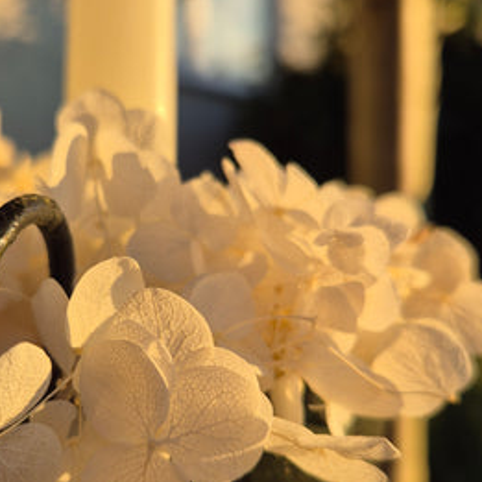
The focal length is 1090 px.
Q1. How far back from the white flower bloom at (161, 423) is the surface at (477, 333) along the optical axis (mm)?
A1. 78 millimetres, approximately.

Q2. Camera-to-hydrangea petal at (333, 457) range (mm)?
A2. Maybe 197 millimetres.

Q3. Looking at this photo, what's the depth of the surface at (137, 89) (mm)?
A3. About 302 millimetres from the camera.

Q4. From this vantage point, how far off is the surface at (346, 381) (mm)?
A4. The depth is 212 millimetres.

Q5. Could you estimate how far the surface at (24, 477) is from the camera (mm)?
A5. Approximately 179 millimetres.

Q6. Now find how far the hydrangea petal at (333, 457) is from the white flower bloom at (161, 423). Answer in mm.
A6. It comes to 36 millimetres.

